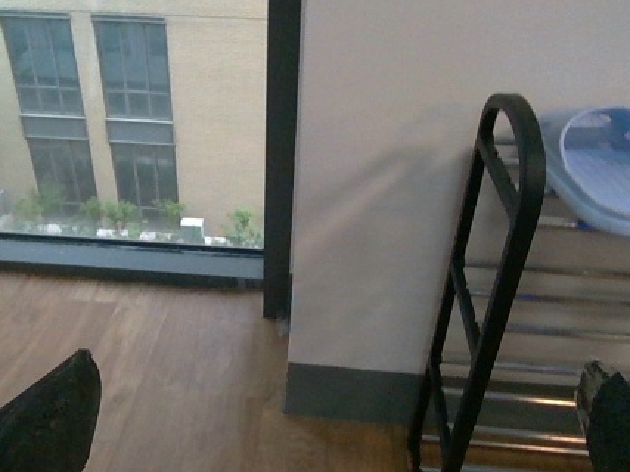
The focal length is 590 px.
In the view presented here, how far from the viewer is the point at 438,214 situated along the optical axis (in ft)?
2.189

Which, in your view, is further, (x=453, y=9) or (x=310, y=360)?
(x=310, y=360)

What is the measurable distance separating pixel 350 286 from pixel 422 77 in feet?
0.861

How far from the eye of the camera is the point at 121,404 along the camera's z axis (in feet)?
2.960

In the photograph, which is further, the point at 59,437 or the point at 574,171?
the point at 574,171

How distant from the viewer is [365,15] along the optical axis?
573 millimetres

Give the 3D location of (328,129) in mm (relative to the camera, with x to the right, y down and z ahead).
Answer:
(13, -113, 629)

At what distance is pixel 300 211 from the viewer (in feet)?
2.233

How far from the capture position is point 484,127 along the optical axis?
1.795 feet

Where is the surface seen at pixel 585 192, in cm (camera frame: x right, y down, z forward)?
(22.3, -3.6, 49.9)

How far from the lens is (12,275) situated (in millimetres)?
1181

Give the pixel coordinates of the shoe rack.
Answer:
(511,328)

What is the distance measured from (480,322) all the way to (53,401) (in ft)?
2.097

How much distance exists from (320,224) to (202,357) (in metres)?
0.436

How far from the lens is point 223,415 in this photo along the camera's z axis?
897mm

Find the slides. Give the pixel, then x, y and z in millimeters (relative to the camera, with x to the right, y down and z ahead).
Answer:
[614,167], at (261, -60, 528)

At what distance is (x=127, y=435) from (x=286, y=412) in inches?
9.52

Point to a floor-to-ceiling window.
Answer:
(59, 64)

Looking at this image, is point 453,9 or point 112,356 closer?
point 453,9

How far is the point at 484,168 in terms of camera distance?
23.70 inches
